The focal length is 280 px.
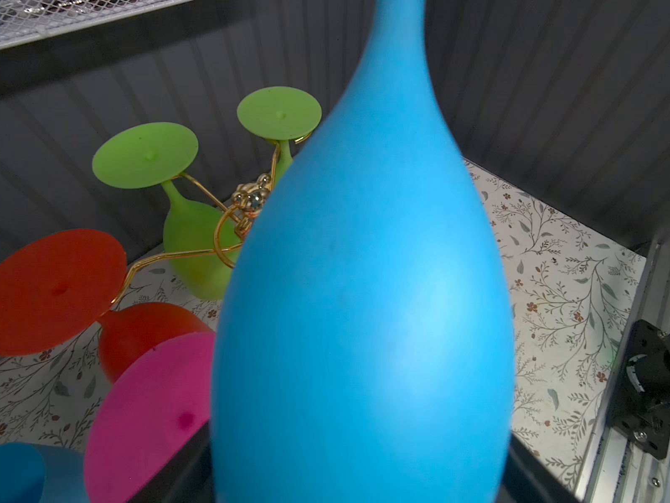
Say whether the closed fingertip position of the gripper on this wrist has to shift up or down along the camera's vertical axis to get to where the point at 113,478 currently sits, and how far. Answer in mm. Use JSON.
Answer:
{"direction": "down", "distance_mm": 36}

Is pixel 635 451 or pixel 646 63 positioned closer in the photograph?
pixel 635 451

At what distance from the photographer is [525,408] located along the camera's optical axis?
0.401 m

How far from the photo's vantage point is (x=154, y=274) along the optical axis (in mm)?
532

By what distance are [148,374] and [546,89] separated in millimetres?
752

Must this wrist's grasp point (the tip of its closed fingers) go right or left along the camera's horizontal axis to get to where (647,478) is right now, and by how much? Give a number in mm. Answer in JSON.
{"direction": "right", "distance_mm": 415}

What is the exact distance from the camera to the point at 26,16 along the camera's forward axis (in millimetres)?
248

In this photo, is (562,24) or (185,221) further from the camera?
(562,24)

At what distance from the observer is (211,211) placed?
29.8cm

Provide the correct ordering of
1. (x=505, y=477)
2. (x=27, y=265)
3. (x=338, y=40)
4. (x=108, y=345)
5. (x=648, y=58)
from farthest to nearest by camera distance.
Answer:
(x=338, y=40)
(x=648, y=58)
(x=108, y=345)
(x=27, y=265)
(x=505, y=477)

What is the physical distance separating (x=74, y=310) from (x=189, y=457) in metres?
0.149

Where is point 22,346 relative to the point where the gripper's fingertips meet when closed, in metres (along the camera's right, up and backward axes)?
(-0.165, 0.006, -0.060)

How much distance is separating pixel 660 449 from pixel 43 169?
91.4 centimetres

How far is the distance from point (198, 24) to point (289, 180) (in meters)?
0.511

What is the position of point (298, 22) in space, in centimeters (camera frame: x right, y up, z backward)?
(-6.8, 40.9, -54.3)

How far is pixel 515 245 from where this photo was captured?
549 millimetres

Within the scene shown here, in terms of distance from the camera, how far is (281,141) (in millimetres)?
249

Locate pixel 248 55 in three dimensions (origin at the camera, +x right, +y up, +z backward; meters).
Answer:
(-0.153, 0.325, -0.510)

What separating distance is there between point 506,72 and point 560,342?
20.31 inches

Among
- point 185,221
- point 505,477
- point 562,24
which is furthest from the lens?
point 562,24

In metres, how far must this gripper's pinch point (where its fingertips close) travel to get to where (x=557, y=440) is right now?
0.465

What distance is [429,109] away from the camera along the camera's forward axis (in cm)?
6.4

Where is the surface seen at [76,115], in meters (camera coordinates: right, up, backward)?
(-0.341, 0.168, -0.393)

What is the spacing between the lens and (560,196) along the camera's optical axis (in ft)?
2.098

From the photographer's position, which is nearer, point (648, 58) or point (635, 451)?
point (635, 451)

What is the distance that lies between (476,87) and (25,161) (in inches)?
31.96

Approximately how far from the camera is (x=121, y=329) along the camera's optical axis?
8.69 inches
